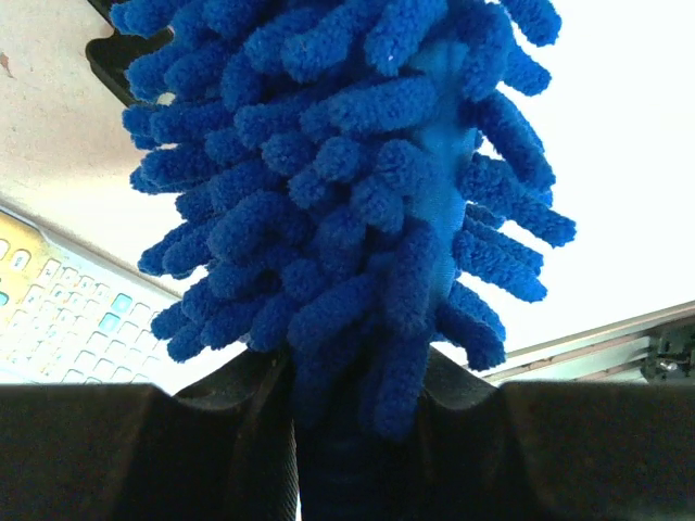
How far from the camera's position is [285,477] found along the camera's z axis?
8.8cm

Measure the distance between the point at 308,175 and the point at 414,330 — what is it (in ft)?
0.12

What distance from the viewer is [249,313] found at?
9.7cm

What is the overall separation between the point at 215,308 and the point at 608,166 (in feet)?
1.10

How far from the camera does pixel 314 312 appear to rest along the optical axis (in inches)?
3.33

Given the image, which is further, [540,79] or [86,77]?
[86,77]

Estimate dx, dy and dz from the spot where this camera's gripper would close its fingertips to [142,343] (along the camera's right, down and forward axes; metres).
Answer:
(-0.116, 0.030, 0.095)

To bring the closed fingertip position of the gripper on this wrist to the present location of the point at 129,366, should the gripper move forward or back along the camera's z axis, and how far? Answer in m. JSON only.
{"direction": "forward", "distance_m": 0.096}

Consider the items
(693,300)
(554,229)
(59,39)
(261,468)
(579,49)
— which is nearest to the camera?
(261,468)

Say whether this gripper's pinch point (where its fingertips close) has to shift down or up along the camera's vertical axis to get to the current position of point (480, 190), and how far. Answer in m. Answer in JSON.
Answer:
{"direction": "up", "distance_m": 0.032}

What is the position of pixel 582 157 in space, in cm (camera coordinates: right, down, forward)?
(17.6, -7.6, 31.6)

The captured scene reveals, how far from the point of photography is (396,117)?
2.95 inches

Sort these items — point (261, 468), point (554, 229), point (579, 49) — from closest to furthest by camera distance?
point (261, 468) < point (554, 229) < point (579, 49)

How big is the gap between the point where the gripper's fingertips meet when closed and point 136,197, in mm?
156

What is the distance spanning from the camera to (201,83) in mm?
93

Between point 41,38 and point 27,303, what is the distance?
0.13 metres

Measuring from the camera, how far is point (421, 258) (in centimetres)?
8.2

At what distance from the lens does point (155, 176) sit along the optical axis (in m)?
0.10

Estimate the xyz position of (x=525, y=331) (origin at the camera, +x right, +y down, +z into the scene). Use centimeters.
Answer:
(14.3, 5.8, 34.3)

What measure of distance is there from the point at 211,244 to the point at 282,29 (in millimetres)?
44

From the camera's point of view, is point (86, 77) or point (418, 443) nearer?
point (418, 443)

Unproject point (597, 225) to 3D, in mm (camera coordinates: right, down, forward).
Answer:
(199, -28, 337)

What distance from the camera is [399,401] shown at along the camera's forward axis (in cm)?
7.7

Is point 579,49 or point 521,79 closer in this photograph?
point 521,79

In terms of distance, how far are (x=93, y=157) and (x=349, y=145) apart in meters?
0.21

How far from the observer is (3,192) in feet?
0.72

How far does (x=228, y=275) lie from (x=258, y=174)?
2.3cm
